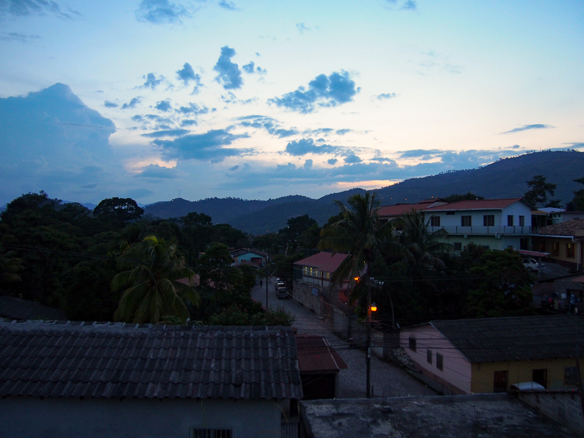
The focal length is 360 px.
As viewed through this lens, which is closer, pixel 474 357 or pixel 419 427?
pixel 419 427

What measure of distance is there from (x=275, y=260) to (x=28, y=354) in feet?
134

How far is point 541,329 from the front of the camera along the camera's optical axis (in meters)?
16.0

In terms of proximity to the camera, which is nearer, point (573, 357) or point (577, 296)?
point (573, 357)

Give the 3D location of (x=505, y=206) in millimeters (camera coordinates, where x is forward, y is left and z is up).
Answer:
(30703, -18155, 1066)

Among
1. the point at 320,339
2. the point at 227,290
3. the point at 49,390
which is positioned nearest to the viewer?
the point at 49,390

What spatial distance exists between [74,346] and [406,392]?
14.8 m

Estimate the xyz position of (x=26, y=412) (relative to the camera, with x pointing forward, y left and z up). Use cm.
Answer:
(556, 410, -299)

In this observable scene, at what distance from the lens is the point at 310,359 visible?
14.7m

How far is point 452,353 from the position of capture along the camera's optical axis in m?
15.5

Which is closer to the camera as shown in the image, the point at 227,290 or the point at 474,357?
the point at 474,357

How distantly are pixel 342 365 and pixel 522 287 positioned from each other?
36.2 ft

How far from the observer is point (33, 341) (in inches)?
249

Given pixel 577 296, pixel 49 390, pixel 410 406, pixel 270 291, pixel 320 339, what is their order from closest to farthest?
pixel 49 390, pixel 410 406, pixel 320 339, pixel 577 296, pixel 270 291

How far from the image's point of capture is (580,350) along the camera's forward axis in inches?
600

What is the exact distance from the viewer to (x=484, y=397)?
675cm

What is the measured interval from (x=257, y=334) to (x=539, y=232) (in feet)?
109

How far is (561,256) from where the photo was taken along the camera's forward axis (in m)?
29.2

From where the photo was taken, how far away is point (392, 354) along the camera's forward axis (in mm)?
20703

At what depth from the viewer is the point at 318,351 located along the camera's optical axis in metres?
15.5

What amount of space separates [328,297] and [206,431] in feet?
87.4

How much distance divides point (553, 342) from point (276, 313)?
1219 cm

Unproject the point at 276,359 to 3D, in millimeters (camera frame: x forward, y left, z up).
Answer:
(6105, 268, -2383)
